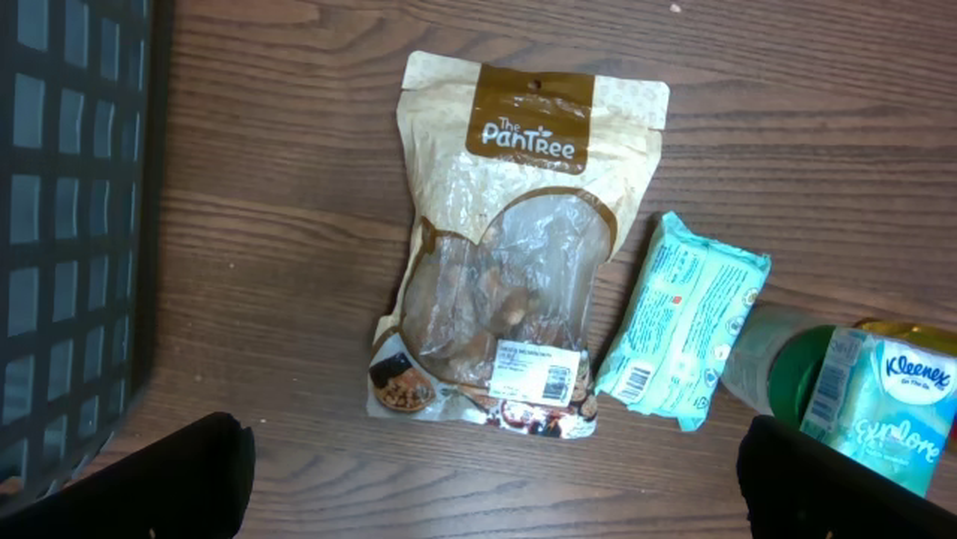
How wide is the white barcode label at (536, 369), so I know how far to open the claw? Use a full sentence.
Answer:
The real width of the white barcode label at (536, 369) is roughly 48 millimetres.
